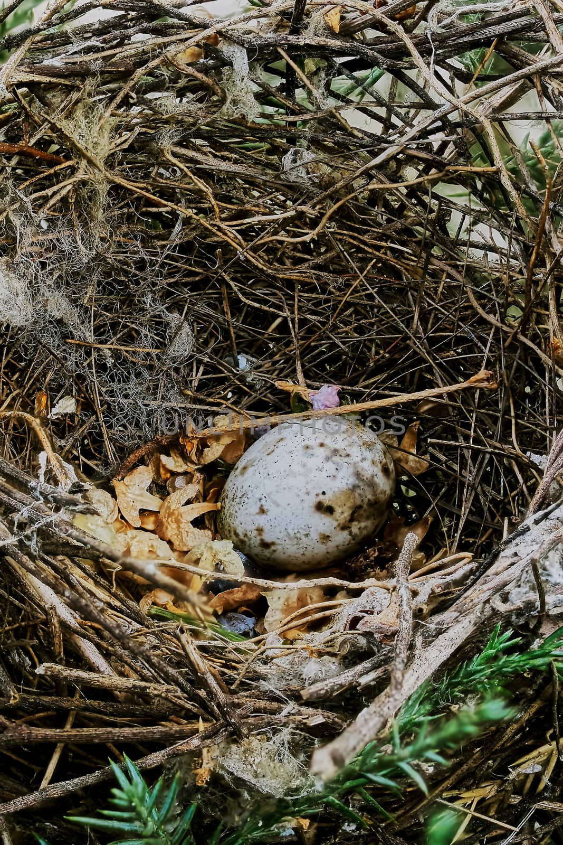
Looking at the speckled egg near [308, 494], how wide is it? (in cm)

2.3 cm

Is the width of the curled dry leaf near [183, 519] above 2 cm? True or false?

false

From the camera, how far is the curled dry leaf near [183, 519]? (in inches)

6.2 in

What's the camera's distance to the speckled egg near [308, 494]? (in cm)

15.1 cm

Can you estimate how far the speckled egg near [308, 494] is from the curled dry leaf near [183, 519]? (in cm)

2.2 cm

